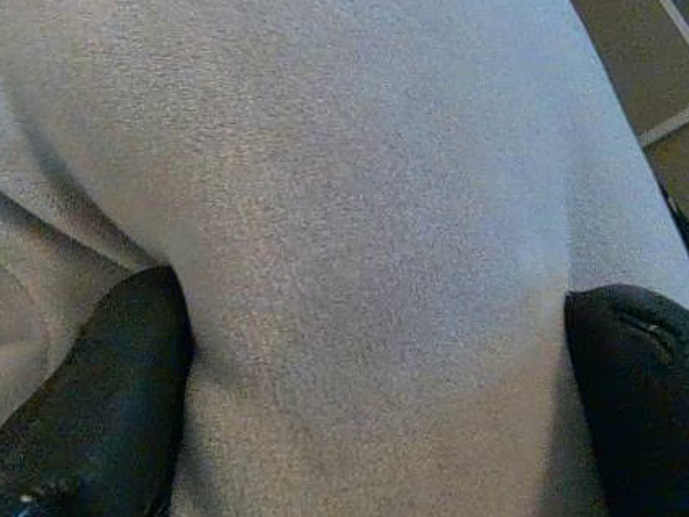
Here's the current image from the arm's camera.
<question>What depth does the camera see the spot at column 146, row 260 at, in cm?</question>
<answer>9.1 cm.</answer>
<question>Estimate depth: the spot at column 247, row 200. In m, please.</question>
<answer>0.080 m.</answer>
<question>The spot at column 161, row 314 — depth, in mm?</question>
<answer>80 mm.</answer>
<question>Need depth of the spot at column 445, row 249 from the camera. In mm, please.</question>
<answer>85 mm.</answer>
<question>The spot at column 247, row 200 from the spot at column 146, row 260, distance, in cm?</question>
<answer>2.0 cm.</answer>
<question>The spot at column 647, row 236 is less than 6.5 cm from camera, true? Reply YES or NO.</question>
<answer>NO.</answer>
